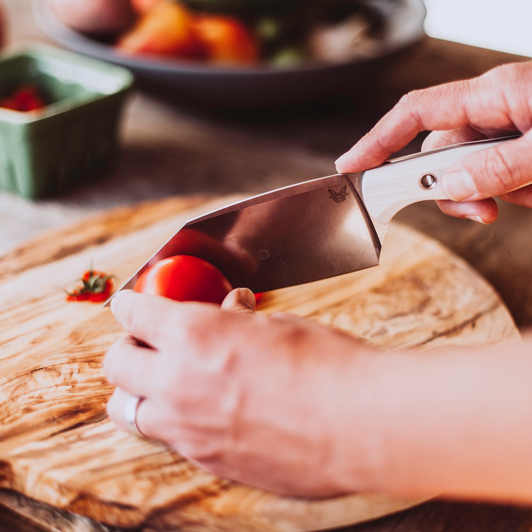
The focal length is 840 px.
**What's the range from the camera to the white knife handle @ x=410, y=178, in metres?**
Roughly 0.438 metres.

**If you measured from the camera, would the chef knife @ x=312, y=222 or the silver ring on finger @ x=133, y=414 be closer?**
The silver ring on finger is nearer.

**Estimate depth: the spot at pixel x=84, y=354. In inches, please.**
Its depth is about 18.1 inches.

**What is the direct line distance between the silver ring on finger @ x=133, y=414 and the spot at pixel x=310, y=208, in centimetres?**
Around 14.8 centimetres, point to point.

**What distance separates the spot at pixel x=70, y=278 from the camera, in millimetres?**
Somewhere near 518 millimetres.

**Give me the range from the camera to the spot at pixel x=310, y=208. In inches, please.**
It's roughly 17.9 inches from the lens.

